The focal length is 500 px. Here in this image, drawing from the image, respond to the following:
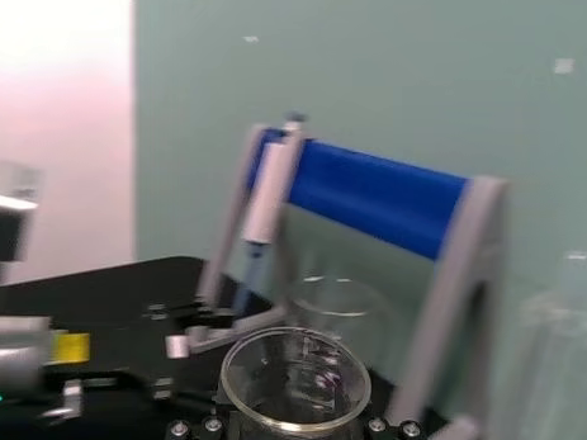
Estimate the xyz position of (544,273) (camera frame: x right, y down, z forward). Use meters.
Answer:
(0.219, 0.047, 0.445)

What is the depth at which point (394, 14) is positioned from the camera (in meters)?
0.53

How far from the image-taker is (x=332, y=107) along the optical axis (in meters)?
0.61

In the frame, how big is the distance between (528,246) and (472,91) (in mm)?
151

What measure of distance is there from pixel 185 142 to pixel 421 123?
1.638 feet

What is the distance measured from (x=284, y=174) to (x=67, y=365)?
10.71 inches

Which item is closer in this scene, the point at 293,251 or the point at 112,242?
the point at 293,251

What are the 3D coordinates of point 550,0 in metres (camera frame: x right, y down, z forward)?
(0.208, -0.177, 0.414)

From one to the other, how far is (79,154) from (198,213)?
0.31 m

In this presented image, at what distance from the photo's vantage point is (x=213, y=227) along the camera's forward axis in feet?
2.83

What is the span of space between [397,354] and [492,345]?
0.477 feet

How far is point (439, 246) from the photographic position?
1.309ft

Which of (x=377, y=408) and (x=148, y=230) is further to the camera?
(x=148, y=230)

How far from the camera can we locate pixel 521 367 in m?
0.40

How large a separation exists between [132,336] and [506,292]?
338mm

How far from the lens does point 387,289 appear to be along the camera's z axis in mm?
586

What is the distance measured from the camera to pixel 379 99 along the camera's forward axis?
0.56 metres

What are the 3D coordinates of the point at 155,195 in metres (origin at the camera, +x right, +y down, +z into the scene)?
(-0.285, -0.049, 1.016)

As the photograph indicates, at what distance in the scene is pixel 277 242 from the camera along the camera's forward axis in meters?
0.65

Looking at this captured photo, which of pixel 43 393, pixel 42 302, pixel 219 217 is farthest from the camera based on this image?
pixel 219 217

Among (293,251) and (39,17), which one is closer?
(293,251)

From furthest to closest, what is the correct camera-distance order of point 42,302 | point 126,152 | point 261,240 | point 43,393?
point 126,152, point 42,302, point 261,240, point 43,393

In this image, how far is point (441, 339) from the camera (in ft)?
1.26
